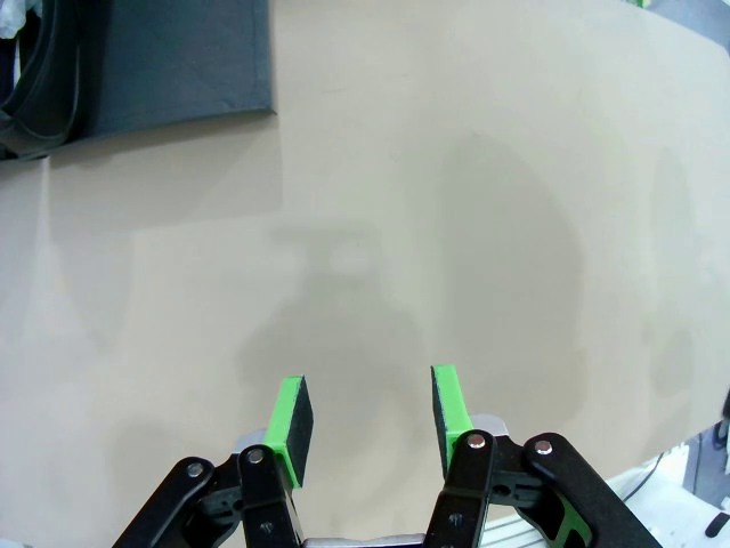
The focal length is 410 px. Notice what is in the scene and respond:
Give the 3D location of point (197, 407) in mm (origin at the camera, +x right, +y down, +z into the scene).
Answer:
(-142, 107, 319)

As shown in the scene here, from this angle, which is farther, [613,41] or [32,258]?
[613,41]

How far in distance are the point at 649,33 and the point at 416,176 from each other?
16.58 inches

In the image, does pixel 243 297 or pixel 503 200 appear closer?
pixel 243 297

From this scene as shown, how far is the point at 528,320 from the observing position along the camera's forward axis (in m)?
0.36

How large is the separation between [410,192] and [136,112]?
0.23 m

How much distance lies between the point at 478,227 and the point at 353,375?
167 mm

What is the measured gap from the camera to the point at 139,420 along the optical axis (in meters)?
0.31

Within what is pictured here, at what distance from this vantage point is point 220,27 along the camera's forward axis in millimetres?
242

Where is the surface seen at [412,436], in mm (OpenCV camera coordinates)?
(41, 139, 349)

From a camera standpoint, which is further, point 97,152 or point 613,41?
point 613,41

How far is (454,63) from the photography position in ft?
1.14

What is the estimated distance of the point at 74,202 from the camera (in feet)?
0.97

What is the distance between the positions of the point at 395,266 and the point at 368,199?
6.0 cm

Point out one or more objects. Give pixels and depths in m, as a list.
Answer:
- stand (172, 63): 0.243 m

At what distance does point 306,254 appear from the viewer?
331 mm

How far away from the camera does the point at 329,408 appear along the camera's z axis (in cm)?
33.7

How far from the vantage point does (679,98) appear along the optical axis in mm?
399
